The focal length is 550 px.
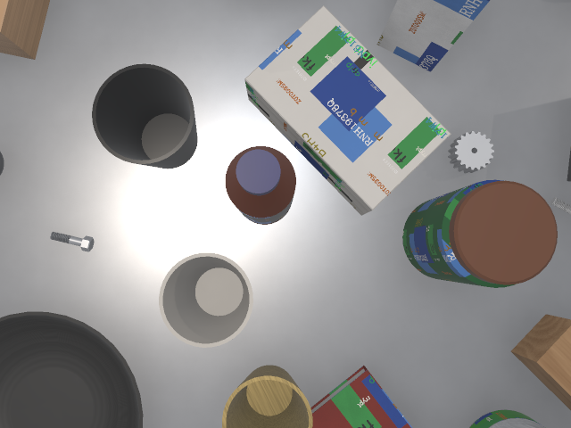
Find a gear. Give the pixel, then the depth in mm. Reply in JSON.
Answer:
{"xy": [470, 152], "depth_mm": 512}

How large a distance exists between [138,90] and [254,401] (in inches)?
11.81

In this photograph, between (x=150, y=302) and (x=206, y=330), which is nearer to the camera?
(x=206, y=330)

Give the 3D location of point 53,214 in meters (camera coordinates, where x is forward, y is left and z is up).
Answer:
(0.524, 0.223, 0.000)

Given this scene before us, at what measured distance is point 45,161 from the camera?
0.53 m

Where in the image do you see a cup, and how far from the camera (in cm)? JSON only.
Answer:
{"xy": [268, 402], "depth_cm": 50.9}

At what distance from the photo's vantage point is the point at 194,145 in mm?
507

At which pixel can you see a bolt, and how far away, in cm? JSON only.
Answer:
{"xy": [74, 241], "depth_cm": 51.2}

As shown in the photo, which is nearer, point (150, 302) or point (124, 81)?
point (124, 81)

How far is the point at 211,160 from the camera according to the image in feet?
1.74

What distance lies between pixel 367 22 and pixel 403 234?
212 mm

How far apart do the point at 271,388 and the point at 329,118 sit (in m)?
0.25

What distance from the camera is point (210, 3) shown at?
541 millimetres

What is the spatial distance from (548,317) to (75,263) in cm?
45.0

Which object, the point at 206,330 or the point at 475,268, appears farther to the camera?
the point at 206,330

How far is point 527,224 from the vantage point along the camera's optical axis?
1.235 ft

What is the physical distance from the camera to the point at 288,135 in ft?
1.67

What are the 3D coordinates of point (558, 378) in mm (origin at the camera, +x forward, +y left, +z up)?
(466, -233, -140)

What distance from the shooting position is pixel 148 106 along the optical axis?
0.50 metres

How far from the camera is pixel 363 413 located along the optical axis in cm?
49.4
